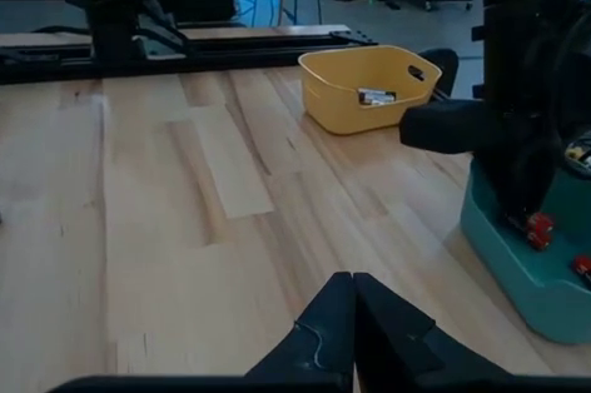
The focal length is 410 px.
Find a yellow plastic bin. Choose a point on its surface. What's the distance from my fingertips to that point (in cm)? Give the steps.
Where the fingertips would meet: pixel (348, 289), depth ≈ 10.9 cm
Yellow plastic bin: pixel (385, 68), depth ≈ 52.4 cm
Forward = object depth - fingertip depth = 52.4 - 10.9 = 41.5 cm
Right of the fingertips ≈ 8.8 cm
Down from the fingertips ≈ -21.5 cm
Straight-line distance = √(forward² + right² + down²) = √(41.5² + 8.8² + (-21.5)²) = 47.6 cm
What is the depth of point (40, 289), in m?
0.269
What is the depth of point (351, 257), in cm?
31.6
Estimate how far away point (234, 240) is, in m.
0.319
